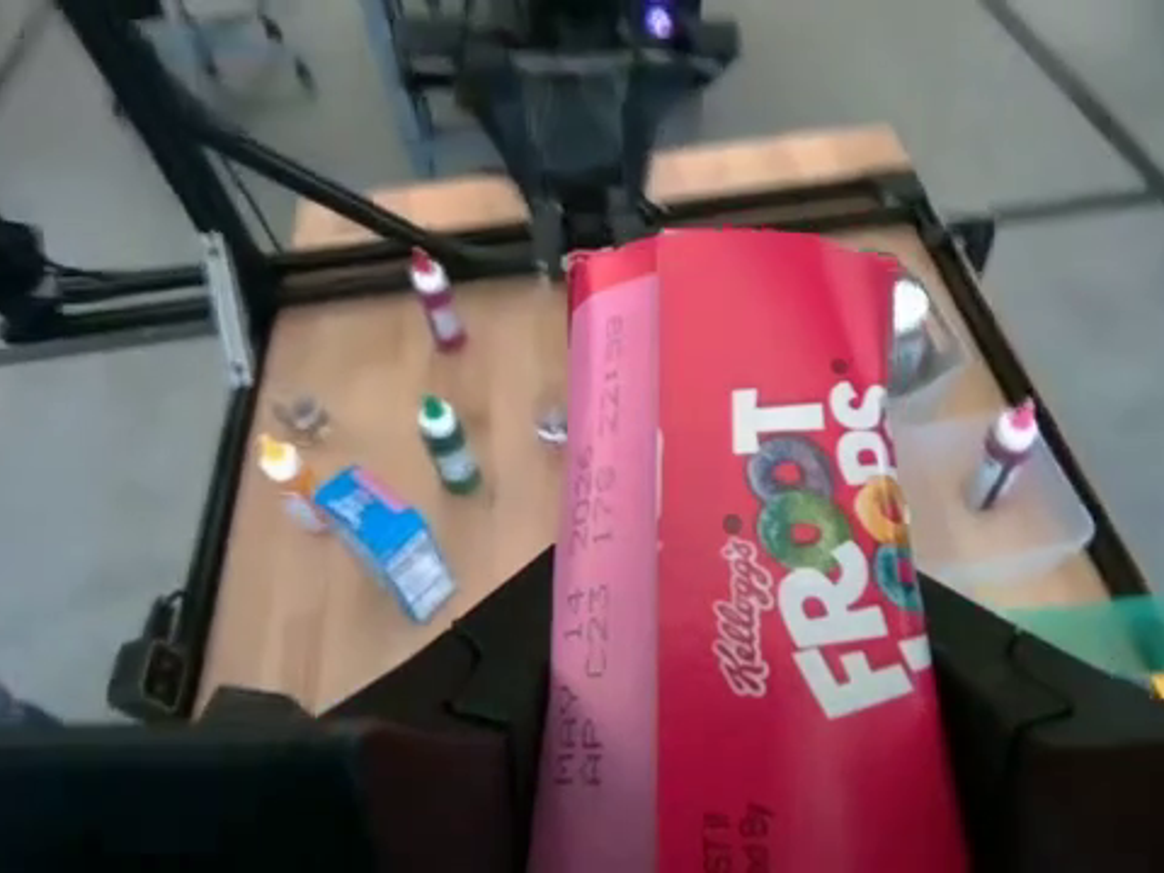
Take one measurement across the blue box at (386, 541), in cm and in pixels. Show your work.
True size ≈ 4.9 cm
Edges: (364, 561), (419, 514)
Apparent size = √((419 - 364)² + (561 - 514)²) = 72 px
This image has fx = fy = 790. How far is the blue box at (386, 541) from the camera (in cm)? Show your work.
Depth = focal length × true size / apparent size = 790 × 4.9 / 72 = 53.8 cm
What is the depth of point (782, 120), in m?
2.489
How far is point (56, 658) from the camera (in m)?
1.529
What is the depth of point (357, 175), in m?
2.409
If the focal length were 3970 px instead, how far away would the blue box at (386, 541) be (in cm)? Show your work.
Depth = focal length × true size / apparent size = 3970 × 4.9 / 72 = 270.2 cm
